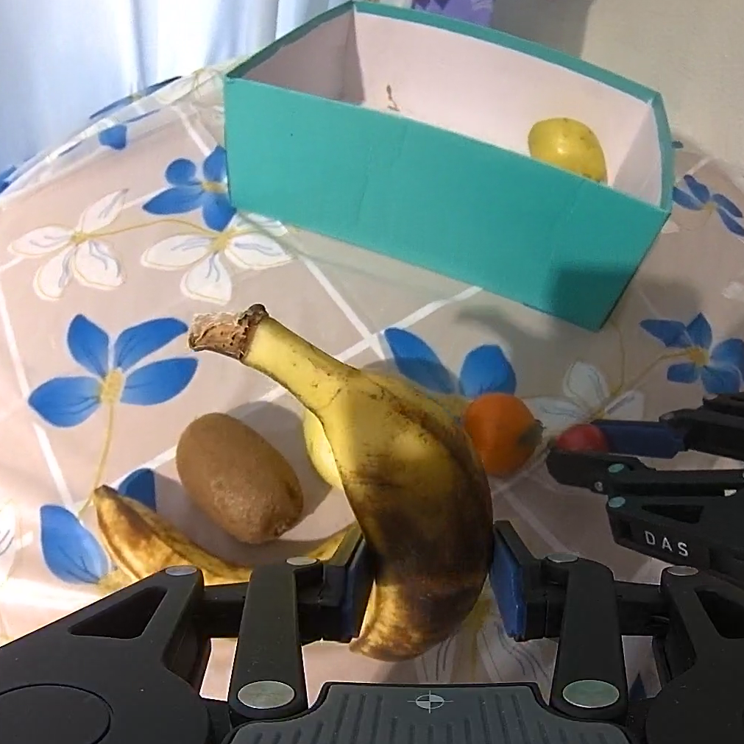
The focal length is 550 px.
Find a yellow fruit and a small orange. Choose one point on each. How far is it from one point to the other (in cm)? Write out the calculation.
Yellow fruit: at (567, 143), depth ≈ 41.0 cm
Small orange: at (501, 425), depth ≈ 27.0 cm
Difference in the image plane ≈ 23.8 cm
Depth difference = 41.0 − 27.0 = 14.0 cm
Distance = √(difference in the image plane² + depth difference²) = √(23.8² + 14.0²) = 27.6 cm
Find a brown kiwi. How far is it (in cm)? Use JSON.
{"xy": [232, 472], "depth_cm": 23.6}
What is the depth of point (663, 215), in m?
0.28
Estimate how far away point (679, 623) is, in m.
0.08
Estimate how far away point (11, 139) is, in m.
0.38
